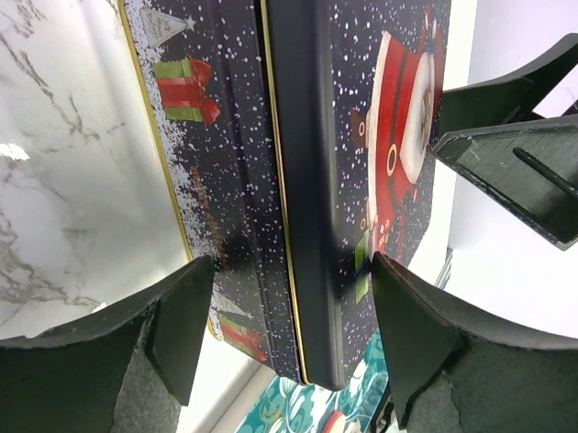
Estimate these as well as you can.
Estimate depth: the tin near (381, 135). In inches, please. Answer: approximately 5.2 in
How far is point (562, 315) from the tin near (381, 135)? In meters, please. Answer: approximately 0.777 m
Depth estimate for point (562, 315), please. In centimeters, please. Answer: approximately 68.3 cm
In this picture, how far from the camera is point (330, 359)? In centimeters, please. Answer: approximately 13.9 cm
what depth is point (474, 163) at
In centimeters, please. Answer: approximately 17.3 cm
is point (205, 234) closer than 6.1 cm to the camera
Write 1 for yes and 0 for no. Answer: 0
